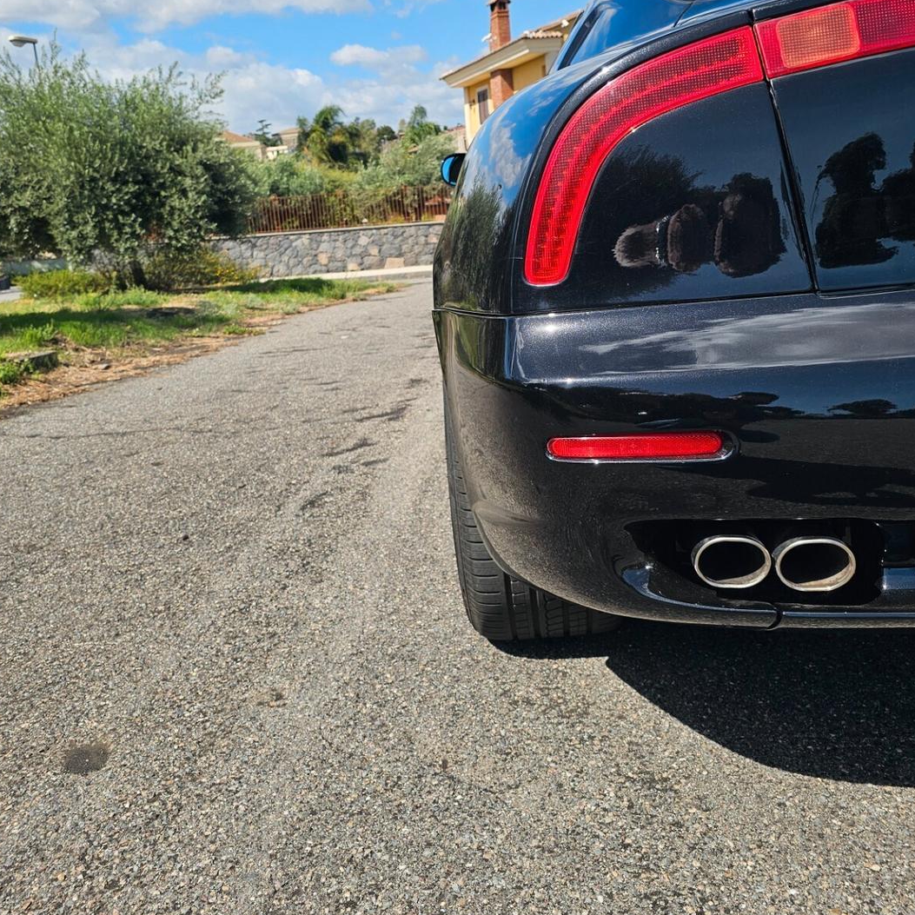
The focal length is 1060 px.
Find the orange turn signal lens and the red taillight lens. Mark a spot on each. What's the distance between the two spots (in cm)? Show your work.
Orange turn signal lens: pixel (864, 27), depth ≈ 141.5 cm
Red taillight lens: pixel (614, 126), depth ≈ 146.9 cm
Difference in the image plane ≈ 34.7 cm
Depth difference = 146.9 − 141.5 = 5.4 cm
Distance = √(difference in the image plane² + depth difference²) = √(34.7² + 5.4²) = 35.1 cm
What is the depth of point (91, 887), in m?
1.449
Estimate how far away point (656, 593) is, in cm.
145.9
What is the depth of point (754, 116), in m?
1.430
